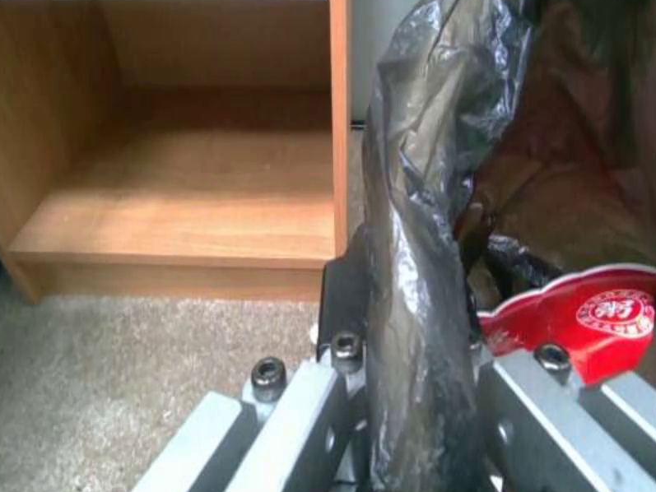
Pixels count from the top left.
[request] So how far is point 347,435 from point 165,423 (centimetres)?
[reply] 37.5 centimetres
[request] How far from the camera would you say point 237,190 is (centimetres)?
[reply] 52.5 centimetres
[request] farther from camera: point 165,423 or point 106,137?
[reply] Point 106,137
